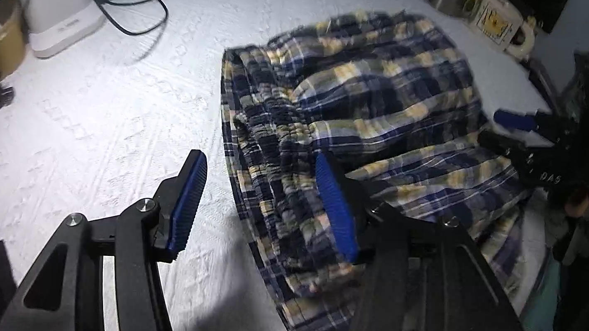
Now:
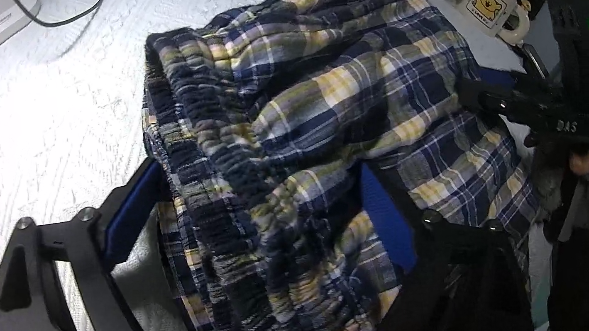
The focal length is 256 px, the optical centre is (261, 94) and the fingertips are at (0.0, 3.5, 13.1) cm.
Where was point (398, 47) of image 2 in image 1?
[405, 57]
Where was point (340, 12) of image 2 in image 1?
[350, 31]
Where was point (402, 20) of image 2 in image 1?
[410, 38]
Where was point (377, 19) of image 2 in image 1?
[388, 36]
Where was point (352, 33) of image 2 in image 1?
[363, 45]
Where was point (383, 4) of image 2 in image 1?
[393, 24]
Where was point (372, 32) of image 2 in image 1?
[382, 47]
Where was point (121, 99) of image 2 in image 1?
[201, 97]
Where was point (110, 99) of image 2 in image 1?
[191, 96]
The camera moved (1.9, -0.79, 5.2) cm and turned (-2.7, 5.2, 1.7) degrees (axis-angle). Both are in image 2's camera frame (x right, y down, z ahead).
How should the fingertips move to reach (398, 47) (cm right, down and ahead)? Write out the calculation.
Match in image 1: (405, 57)
Lens distortion: too large to triangulate
Estimated depth: about 12.0 cm
Right of the camera: about 7.2 cm
Down from the camera: about -2.5 cm
From the fingertips = (right, down, depth) - fingertips = (7.2, -2.5, 12.0) - (0.0, 3.5, 13.1) = (7.2, -6.0, -1.1) cm
Between the fingers? no
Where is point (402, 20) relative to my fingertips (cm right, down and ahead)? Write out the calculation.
Match in image 1: (410, 38)
Lens distortion: too large to triangulate
Estimated depth: about 14.2 cm
Right of the camera: about 9.1 cm
Down from the camera: about -4.8 cm
From the fingertips = (right, down, depth) - fingertips = (9.1, -4.8, 14.2) - (0.0, 3.5, 13.1) = (9.1, -8.3, 1.1) cm
Between the fingers? no
